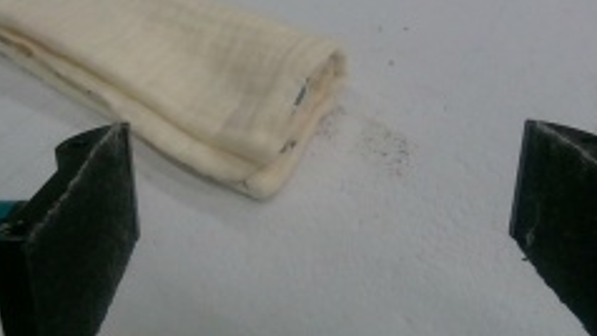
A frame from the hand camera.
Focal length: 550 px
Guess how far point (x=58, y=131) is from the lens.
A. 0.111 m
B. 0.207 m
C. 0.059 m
B. 0.207 m
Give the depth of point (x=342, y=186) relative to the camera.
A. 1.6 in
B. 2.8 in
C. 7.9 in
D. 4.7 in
C. 7.9 in
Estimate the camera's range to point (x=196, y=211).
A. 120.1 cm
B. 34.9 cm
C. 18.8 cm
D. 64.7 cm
C. 18.8 cm
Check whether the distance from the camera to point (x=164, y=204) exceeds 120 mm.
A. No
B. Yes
B. Yes
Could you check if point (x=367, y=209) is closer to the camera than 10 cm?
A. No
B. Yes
A. No
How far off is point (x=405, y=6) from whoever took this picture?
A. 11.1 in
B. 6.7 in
A. 11.1 in
